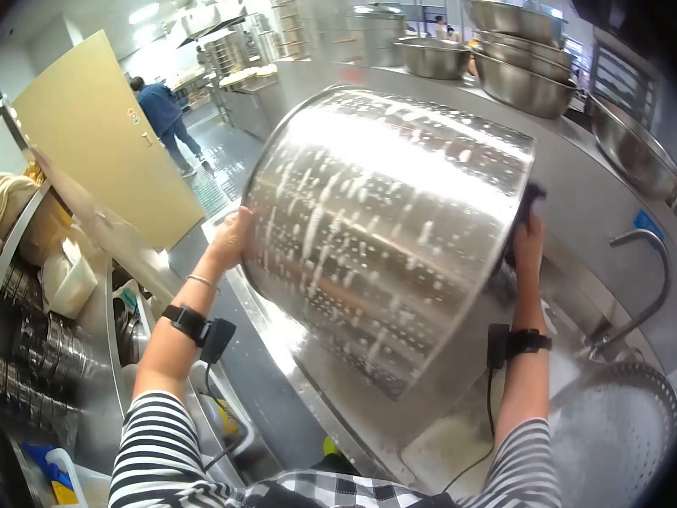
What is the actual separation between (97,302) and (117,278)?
0.643 meters

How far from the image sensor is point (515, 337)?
0.312 meters

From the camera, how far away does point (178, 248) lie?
1872mm

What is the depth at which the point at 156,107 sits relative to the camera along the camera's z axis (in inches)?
74.41

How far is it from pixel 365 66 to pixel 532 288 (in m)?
0.747

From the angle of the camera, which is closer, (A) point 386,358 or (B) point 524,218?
(A) point 386,358

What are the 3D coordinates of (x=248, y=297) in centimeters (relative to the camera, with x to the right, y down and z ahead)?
(-25.5, 12.5, 70.0)

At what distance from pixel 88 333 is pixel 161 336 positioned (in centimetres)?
56.9

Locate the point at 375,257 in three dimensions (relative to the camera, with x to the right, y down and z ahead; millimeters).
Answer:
(34, 3, 237)

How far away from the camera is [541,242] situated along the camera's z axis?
36.1 cm

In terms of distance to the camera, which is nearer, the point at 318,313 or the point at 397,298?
the point at 397,298

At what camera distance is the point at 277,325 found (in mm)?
656

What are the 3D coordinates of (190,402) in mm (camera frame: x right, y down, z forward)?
(-518, 531, 706)

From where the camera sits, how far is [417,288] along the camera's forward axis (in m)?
0.214

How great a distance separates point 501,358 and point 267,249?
382 millimetres

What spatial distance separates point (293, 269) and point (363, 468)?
446 mm

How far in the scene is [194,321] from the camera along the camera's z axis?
31.6 cm

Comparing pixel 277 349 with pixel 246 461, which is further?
pixel 246 461

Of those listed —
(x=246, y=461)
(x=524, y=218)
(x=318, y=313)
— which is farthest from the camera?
(x=246, y=461)

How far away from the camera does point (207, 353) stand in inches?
12.22

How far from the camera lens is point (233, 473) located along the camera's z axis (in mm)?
579

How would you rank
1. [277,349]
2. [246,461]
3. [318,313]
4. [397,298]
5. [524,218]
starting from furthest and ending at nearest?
[246,461] → [277,349] → [524,218] → [318,313] → [397,298]

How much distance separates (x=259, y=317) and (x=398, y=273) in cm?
53.7
